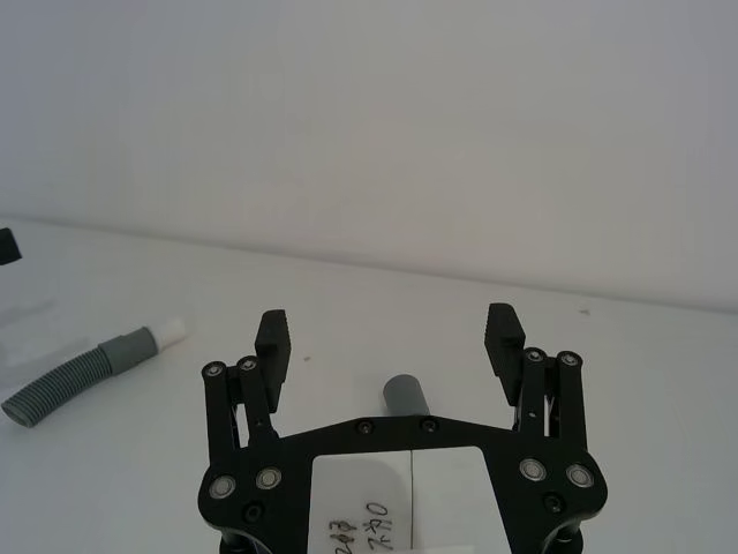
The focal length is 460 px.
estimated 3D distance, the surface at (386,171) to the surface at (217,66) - 18.4 centimeters
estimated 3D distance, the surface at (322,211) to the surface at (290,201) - 3.7 centimeters
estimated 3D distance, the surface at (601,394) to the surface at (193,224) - 45.6 centimeters
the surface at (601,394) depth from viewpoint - 36.4 centimeters
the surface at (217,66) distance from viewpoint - 41.5 centimeters
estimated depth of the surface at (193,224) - 53.4 centimeters
